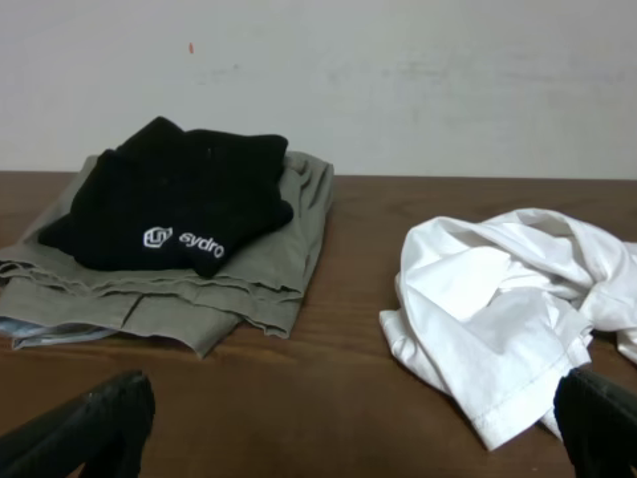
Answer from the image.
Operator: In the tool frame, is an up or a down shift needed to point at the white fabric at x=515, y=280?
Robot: To aim directly at the white fabric at x=515, y=280, the end effector must shift, in its own frame, down.
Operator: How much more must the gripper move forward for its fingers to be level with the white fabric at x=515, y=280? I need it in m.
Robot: The along-axis distance from the fingertips to the white fabric at x=515, y=280 works out to 0.230 meters.
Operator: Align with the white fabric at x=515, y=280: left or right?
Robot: Compared with the jaws, the white fabric at x=515, y=280 is off to the right.
